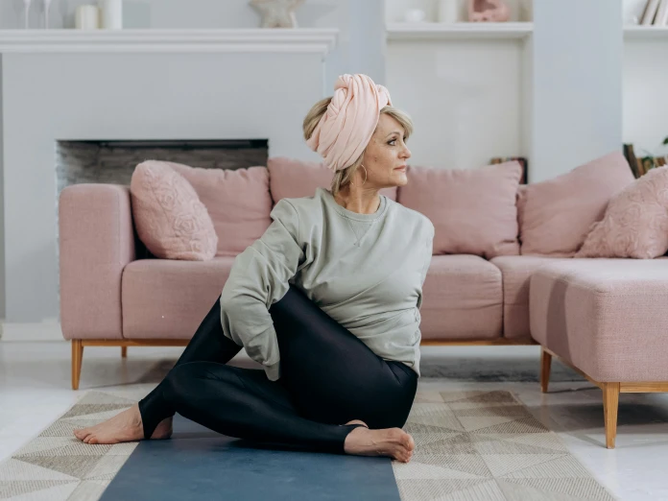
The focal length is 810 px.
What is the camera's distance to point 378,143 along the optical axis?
7.04ft

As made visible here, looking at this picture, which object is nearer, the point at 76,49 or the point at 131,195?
the point at 131,195

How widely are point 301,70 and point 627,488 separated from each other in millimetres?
3139

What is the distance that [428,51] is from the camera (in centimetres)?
488

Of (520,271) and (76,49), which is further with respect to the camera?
(76,49)

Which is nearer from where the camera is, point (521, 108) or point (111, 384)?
point (111, 384)

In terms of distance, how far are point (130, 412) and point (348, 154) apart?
91cm

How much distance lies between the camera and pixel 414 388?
7.08 ft

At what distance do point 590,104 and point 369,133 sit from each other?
2.86 m

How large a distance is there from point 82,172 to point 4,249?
0.62 m

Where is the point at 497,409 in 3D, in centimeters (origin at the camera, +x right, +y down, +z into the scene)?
(54, 52, 265)

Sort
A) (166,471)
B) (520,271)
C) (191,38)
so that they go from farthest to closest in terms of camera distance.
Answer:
(191,38) → (520,271) → (166,471)

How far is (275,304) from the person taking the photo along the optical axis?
2.01m

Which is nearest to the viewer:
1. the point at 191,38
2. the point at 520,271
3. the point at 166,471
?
the point at 166,471

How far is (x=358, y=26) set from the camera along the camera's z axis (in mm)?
4756

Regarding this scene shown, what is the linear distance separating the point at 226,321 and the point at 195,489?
42 centimetres

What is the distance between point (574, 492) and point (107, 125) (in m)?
3.42

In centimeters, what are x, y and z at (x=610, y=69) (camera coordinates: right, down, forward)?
(157, -103, 457)

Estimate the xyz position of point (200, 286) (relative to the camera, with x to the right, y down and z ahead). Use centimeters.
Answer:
(-49, 13, 299)

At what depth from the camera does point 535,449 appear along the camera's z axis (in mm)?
2165

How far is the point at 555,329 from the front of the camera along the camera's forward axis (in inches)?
101

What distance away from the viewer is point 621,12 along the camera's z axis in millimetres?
4541

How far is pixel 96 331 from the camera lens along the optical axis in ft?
9.78
